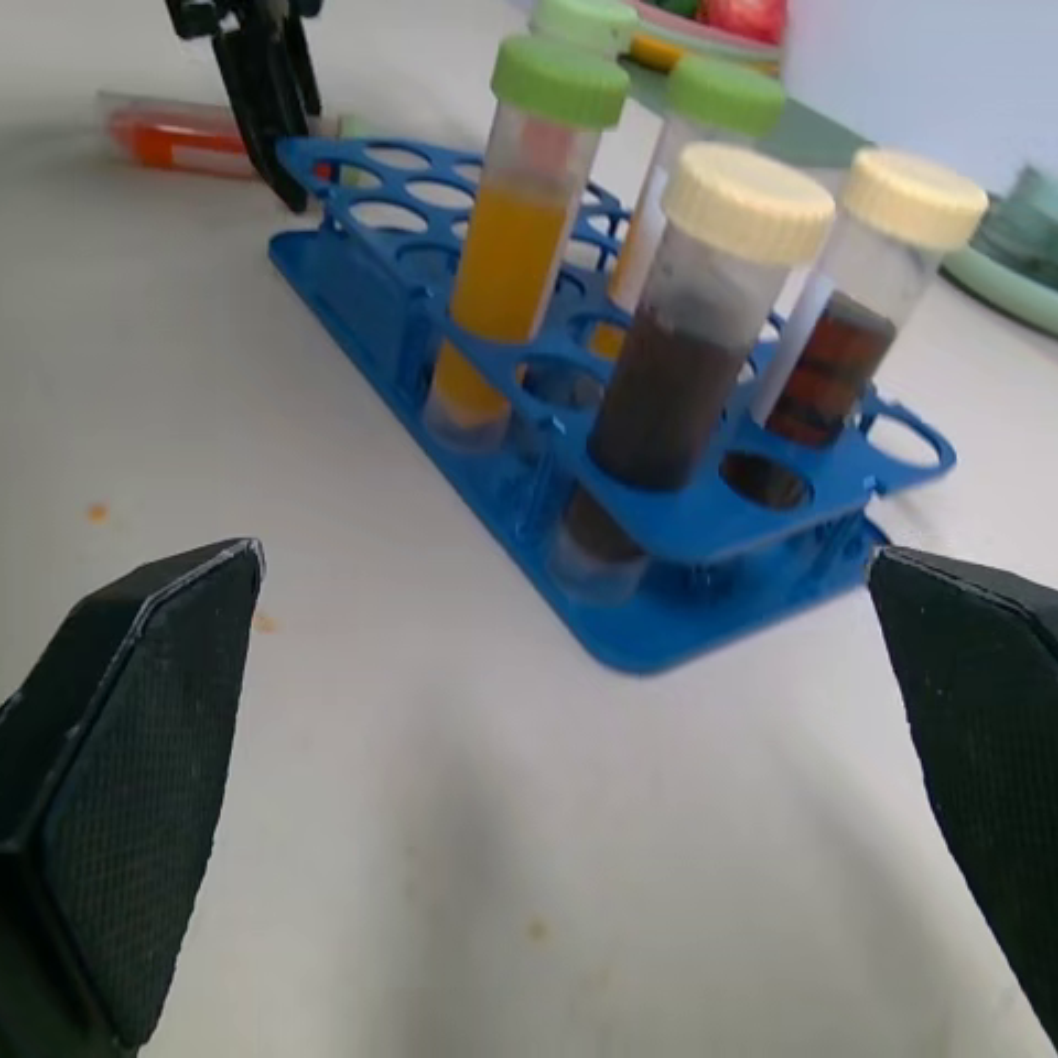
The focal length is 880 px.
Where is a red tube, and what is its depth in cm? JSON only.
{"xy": [179, 139], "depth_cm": 38.0}
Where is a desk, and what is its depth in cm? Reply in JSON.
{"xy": [411, 882], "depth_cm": 17.3}
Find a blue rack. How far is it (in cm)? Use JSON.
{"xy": [675, 596], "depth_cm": 25.2}
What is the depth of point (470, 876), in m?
0.177
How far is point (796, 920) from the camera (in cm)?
18.5
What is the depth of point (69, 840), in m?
0.058
